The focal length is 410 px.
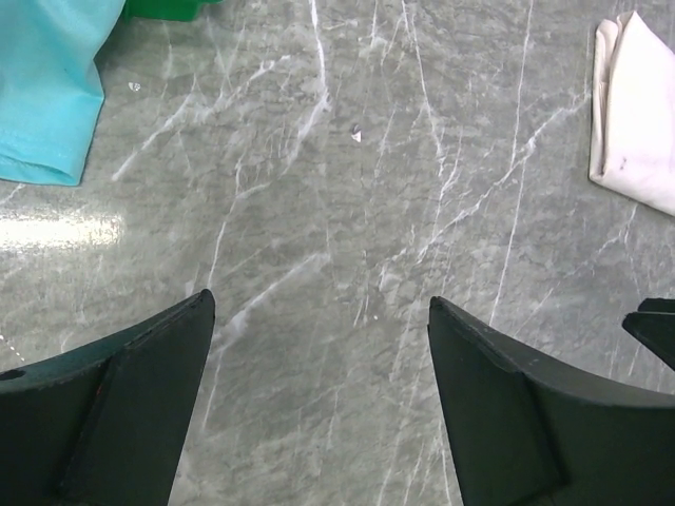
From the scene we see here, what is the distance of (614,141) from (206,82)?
0.483 meters

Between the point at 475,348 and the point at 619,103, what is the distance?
0.566m

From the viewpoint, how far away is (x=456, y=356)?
0.378 feet

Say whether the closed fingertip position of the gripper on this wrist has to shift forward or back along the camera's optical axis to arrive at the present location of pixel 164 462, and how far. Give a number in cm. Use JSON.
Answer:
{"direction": "back", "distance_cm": 3.9}

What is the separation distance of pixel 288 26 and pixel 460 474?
0.342 metres

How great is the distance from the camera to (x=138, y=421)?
95mm

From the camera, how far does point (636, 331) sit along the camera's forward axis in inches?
10.92

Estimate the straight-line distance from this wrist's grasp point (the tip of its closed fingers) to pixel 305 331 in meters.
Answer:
0.190

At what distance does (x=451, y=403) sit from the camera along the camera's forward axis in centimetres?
12.0

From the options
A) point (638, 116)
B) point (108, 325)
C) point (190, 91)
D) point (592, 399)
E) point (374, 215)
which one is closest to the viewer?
point (592, 399)

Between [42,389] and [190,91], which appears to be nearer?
[42,389]

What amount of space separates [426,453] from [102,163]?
36.3cm

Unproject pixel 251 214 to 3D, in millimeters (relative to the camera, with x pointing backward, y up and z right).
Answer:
(-317, 32, -65)

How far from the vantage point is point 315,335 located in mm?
338

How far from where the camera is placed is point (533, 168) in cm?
47.2

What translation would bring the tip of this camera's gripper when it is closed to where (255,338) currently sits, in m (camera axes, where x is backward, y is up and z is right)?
(-0.165, -0.046, -0.055)

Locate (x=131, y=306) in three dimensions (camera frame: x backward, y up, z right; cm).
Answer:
(-27.6, -3.4, -13.8)

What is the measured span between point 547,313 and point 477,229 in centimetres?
14.5

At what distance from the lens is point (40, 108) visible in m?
0.249

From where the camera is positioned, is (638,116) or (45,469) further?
(638,116)

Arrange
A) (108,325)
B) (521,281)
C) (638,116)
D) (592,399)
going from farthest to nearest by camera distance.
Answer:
(638,116), (521,281), (108,325), (592,399)

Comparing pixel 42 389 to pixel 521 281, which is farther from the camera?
pixel 521 281

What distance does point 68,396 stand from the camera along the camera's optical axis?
0.070 metres

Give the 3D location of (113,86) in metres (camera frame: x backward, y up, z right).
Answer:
(-0.275, 0.114, -0.150)

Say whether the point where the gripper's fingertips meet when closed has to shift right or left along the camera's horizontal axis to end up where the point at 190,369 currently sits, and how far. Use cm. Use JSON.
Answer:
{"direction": "left", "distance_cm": 3.9}

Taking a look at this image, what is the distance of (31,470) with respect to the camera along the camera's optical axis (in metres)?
0.065

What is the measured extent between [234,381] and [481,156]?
1.076 feet
